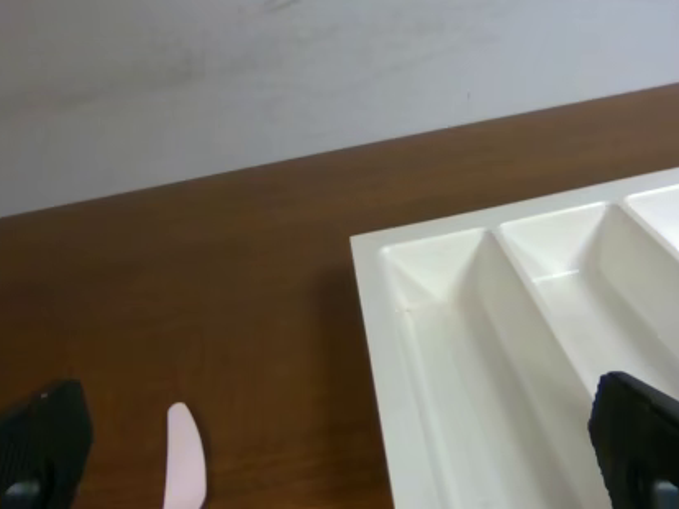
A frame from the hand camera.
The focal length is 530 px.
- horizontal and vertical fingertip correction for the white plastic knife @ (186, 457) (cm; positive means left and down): (+8.7, +17.7)
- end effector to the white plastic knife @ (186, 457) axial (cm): 13.3
